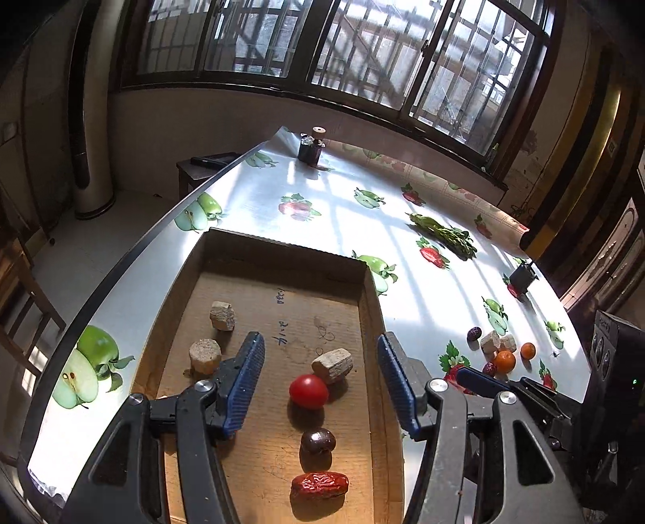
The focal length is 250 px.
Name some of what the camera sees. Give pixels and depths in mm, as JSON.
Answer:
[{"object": "red date", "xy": [319, 485], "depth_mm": 128}]

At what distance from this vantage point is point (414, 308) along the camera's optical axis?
32.5 cm

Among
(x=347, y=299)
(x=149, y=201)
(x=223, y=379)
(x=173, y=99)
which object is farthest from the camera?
(x=149, y=201)

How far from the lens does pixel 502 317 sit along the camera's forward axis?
1.225 ft

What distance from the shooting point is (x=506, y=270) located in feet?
1.725

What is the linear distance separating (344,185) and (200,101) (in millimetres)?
1145

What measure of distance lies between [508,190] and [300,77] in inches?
55.17

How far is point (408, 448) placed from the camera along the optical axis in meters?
0.185

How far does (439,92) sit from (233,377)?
152.7 cm

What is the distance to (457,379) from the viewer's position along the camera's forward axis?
17.2cm

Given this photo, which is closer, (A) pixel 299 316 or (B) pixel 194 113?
(A) pixel 299 316

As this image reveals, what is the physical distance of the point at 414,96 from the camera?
1.028 m

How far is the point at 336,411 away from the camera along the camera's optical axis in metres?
0.198

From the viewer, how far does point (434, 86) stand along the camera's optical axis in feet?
3.163

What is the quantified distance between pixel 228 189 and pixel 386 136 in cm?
103.6

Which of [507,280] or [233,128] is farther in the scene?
[233,128]

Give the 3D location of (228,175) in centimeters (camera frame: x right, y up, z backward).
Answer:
(-16.5, 17.2, -39.7)

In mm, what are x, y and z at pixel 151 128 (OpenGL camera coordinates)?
(-1081, 912, -1107)
